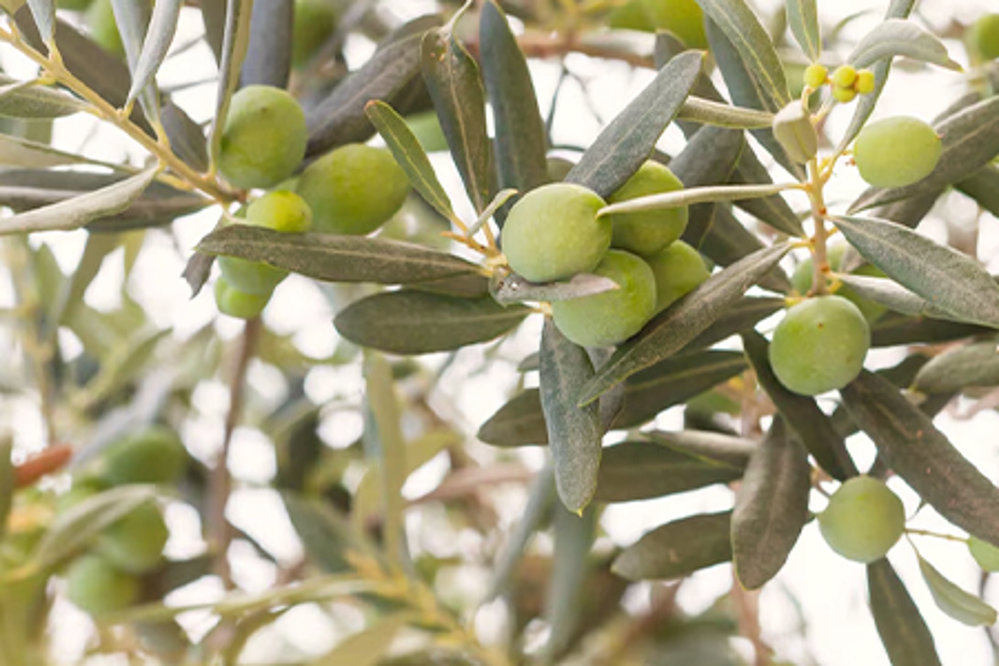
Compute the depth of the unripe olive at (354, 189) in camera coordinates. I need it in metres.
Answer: approx. 0.325 m
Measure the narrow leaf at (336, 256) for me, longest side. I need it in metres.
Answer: approx. 0.054 m
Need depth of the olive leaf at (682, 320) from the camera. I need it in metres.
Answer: approx. 0.280 m
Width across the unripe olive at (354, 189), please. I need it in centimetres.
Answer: approx. 1.9 cm
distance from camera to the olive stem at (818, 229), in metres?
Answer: approx. 0.306 m
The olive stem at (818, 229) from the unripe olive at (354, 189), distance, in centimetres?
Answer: approx. 9.8 cm
